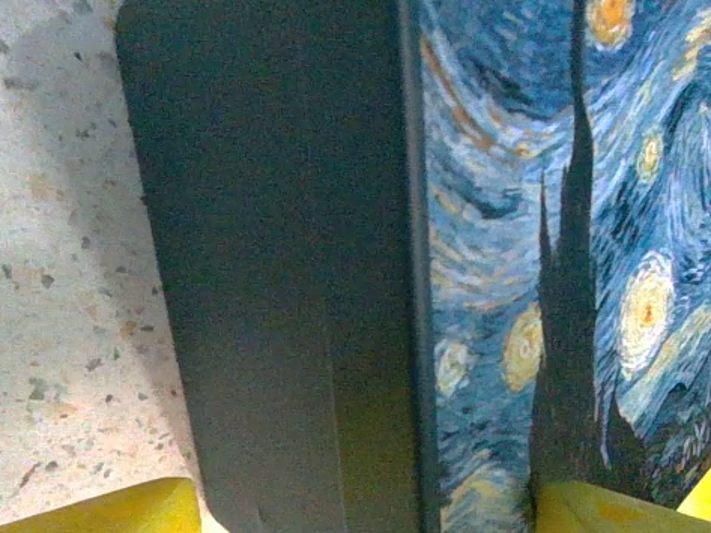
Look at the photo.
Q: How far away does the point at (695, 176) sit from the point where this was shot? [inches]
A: Seen from the camera, the point at (695, 176) lies at a depth of 4.2in.
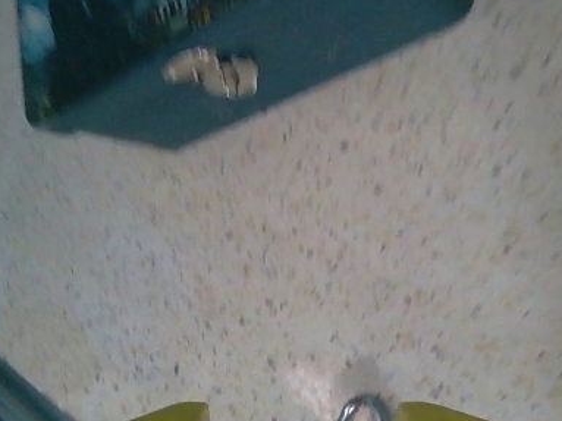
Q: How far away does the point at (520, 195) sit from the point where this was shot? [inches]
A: Seen from the camera, the point at (520, 195) lies at a depth of 7.6in.
